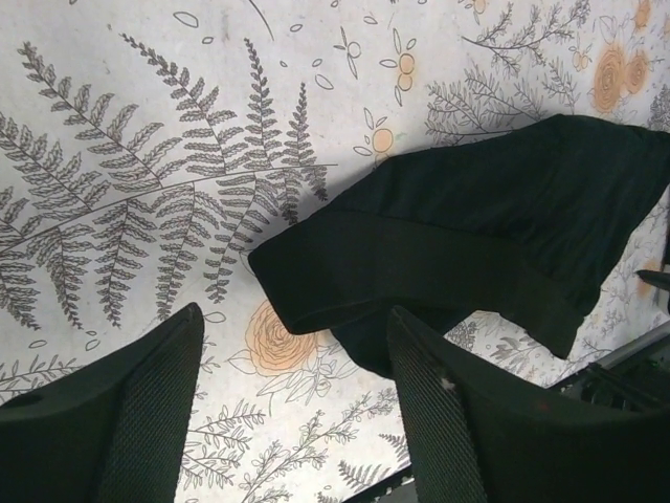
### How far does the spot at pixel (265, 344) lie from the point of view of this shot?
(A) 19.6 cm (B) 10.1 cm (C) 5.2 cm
A

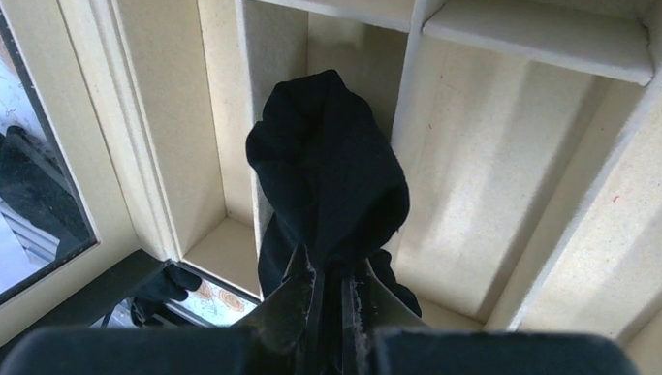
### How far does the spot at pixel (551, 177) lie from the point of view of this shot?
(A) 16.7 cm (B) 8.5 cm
A

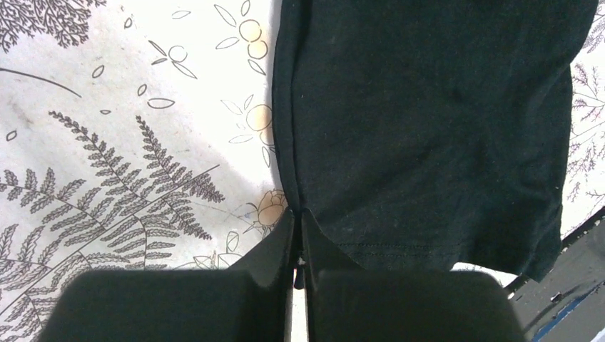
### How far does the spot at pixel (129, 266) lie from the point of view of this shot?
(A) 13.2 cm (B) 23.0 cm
A

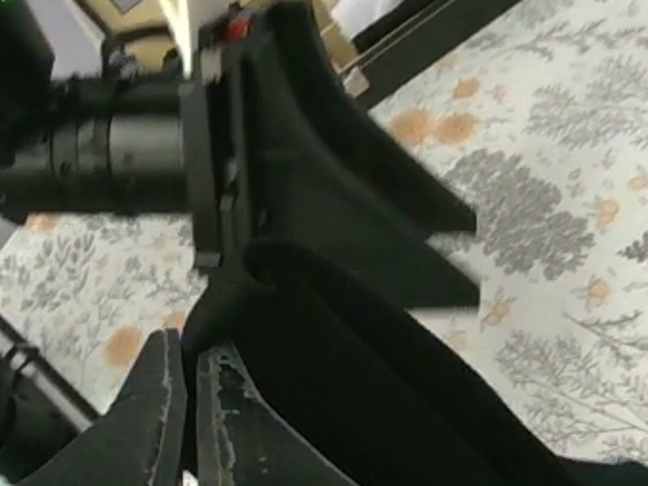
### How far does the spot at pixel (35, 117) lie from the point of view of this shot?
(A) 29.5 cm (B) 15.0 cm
A

